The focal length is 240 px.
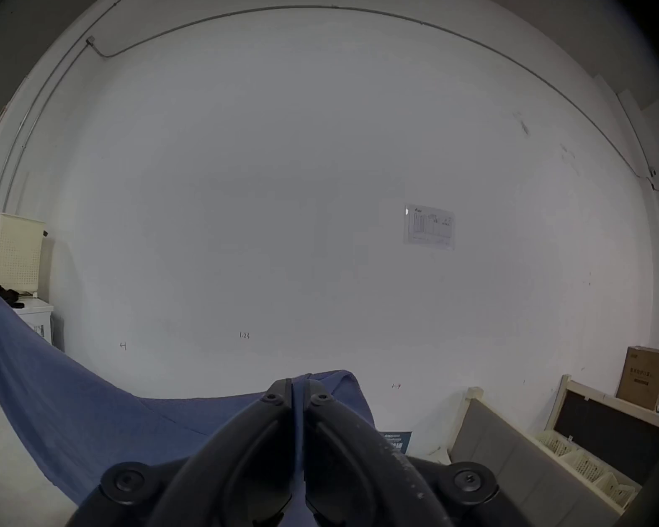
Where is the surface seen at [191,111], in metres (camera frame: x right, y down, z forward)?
(-0.661, -0.787, 0.907)

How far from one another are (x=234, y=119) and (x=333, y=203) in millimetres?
616

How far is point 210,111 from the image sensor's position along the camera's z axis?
90.6 centimetres

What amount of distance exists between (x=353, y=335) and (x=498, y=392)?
80.1 centimetres

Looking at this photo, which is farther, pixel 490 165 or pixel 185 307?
pixel 490 165

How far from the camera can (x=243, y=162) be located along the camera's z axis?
34.87 inches

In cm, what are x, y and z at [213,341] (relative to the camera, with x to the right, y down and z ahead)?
(-44.7, 30.2, 81.7)

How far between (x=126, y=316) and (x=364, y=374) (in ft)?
3.569

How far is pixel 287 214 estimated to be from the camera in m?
0.874

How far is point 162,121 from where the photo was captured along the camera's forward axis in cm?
90.3

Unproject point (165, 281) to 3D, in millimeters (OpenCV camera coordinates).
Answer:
(-681, 67, 833)

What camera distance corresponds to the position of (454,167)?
36.61 inches

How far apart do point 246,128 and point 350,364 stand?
106.7cm

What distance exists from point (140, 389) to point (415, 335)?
1.261 metres

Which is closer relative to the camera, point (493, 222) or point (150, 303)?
point (150, 303)

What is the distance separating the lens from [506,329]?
2.874ft

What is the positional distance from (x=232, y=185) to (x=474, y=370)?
1287mm

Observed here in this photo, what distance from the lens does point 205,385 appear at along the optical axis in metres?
0.792

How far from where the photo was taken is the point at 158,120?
2.964 feet

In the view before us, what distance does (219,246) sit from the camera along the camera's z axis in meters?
0.853
